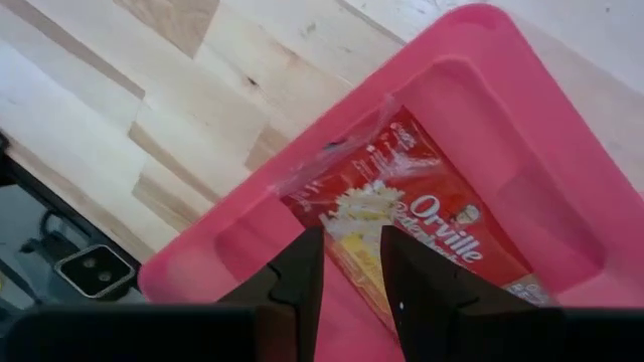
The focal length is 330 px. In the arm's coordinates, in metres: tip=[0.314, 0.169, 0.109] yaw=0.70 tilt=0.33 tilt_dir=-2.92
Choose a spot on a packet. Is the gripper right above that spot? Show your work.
Packet: pixel (392, 184)
Where the gripper would land: (386, 180)
Error right in the image ~ 0.004 m
Error up in the image ~ -0.003 m
Image right, in the arm's axes = (cos(yaw), sin(yaw)) = (cos(0.70), sin(0.70)) = (0.765, 0.644)
Image up, in the arm's axes = (-sin(yaw), cos(yaw)) = (-0.644, 0.765)
Move = error right * image right + error up * image up = 0.004 * (0.765, 0.644) + (-0.003) * (-0.644, 0.765) = (0.005, 0.000) m
Target = tip + move = (0.314, 0.169) + (0.005, 0.000) = (0.319, 0.169) m
Length of the move = sqrt(0.005**2 + 0.000**2) = 0.005 m
Lined up (within 0.02 m)? 0.005 < 0.02, so yes
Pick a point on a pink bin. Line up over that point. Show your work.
Pink bin: pixel (468, 78)
Where the gripper would land: (386, 180)
Error right in the image ~ 0.044 m
Error up in the image ~ 0.061 m
Image right, in the arm's axes = (cos(yaw), sin(yaw)) = (cos(0.70), sin(0.70)) = (0.765, 0.644)
Image up, in the arm's axes = (-sin(yaw), cos(yaw)) = (-0.644, 0.765)
Move = error right * image right + error up * image up = 0.044 * (0.765, 0.644) + 0.061 * (-0.644, 0.765) = (-0.006, 0.075) m
Target = tip + move = (0.314, 0.169) + (-0.006, 0.075) = (0.308, 0.244) m
Length of the move = sqrt((-0.006)**2 + 0.075**2) = 0.075 m
Lined up already (within 0.02 m)? 0.075 >= 0.02, so no
